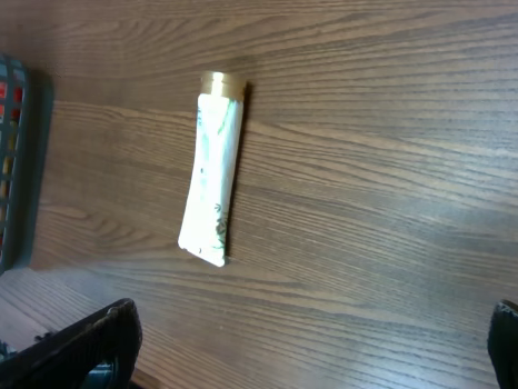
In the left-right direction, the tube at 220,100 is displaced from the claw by 100 mm left.
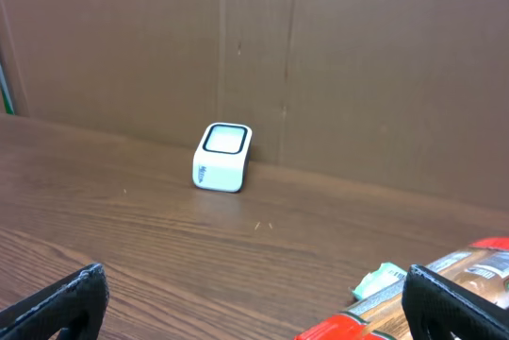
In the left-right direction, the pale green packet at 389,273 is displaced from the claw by 154 mm right.
